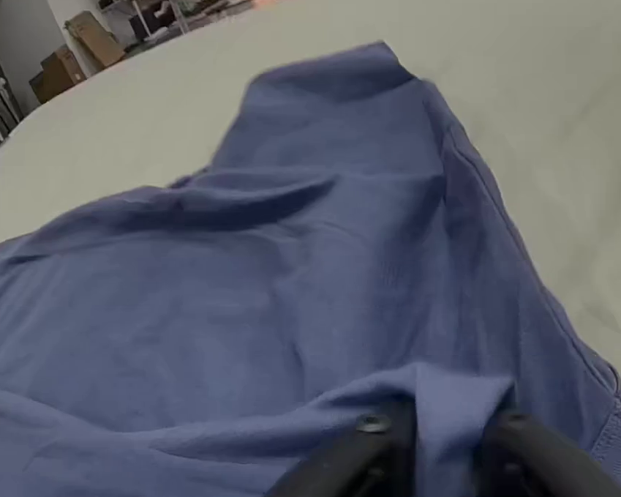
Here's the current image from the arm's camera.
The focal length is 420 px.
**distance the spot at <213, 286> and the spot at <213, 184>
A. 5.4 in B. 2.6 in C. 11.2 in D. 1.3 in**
B

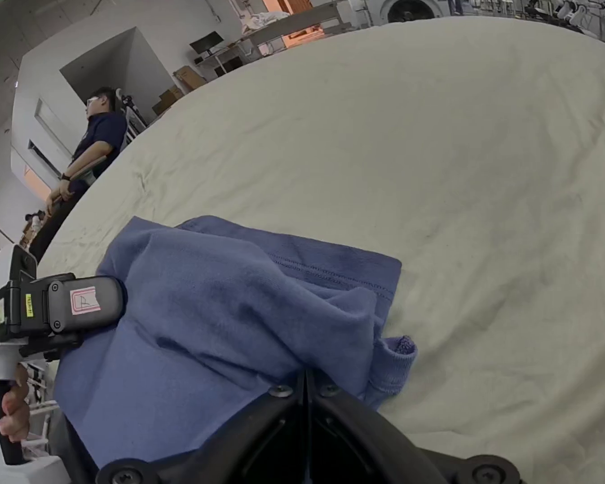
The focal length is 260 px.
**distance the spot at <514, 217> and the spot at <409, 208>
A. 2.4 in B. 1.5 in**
A

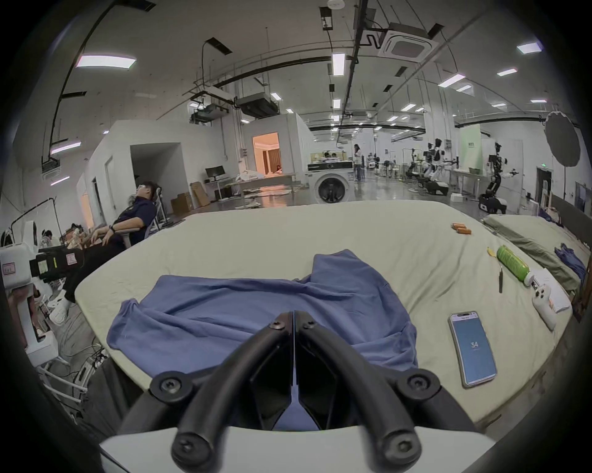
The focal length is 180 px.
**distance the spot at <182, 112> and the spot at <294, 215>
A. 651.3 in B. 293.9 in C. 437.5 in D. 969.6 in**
B

